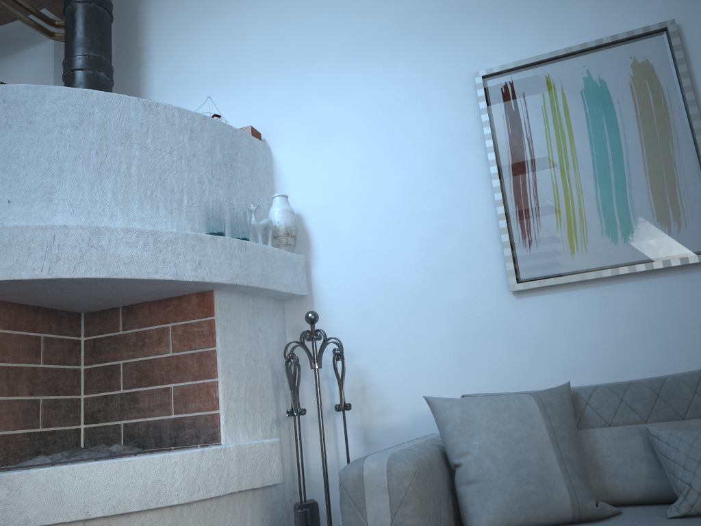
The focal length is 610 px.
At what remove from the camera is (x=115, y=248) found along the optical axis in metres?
2.53

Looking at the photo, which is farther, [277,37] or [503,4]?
[277,37]

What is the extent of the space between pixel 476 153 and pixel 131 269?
1799 millimetres

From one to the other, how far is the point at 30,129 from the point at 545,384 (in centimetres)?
260

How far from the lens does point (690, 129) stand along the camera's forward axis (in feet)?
9.20

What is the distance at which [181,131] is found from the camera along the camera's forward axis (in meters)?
3.01

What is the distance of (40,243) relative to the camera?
242 centimetres

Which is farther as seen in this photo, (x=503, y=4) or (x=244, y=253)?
(x=503, y=4)

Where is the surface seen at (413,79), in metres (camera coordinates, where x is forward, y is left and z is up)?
(3.37, -0.35, 1.02)

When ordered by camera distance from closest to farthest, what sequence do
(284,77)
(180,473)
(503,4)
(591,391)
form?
1. (591,391)
2. (180,473)
3. (503,4)
4. (284,77)

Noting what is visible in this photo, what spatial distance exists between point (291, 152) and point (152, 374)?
1.47 meters

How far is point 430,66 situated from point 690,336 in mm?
1884

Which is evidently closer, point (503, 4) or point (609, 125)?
point (609, 125)

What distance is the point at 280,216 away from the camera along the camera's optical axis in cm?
326

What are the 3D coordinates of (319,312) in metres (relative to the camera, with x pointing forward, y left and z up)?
(3.30, 0.17, -0.27)

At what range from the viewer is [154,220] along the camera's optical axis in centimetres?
281

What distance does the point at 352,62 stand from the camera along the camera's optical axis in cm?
352

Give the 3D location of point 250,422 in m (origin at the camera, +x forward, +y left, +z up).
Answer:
(2.89, 0.48, -0.76)

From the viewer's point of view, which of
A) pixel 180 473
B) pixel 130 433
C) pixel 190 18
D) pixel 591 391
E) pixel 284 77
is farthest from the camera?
pixel 190 18

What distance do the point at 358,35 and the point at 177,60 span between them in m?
1.25

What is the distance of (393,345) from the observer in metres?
3.12

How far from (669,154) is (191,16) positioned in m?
3.01

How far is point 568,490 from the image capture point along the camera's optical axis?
1856 mm
